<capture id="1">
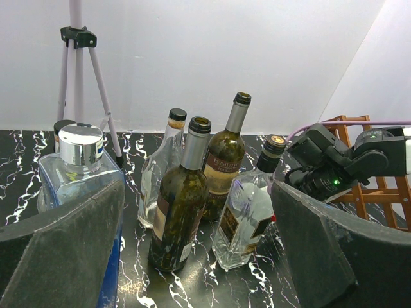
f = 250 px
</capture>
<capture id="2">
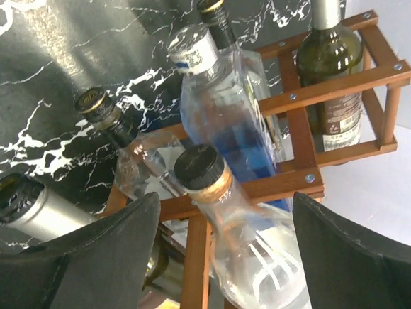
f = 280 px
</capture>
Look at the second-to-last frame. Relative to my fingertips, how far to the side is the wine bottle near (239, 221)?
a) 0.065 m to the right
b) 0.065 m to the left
a) 0.065 m to the right

